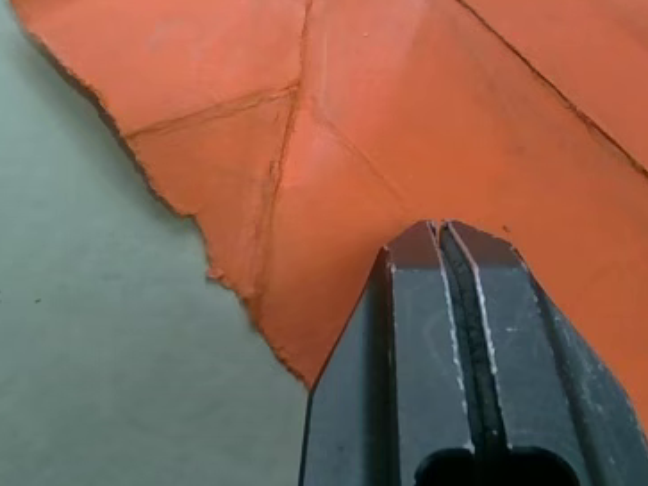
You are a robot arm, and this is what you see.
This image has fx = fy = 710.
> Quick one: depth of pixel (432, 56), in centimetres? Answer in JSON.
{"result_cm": 12.3}
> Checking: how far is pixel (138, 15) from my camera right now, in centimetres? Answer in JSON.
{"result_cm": 11.7}
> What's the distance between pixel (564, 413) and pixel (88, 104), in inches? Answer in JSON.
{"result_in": 3.4}
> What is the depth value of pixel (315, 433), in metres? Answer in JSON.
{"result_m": 0.066}
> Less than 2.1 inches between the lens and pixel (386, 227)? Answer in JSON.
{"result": false}
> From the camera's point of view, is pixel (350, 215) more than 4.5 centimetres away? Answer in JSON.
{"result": true}
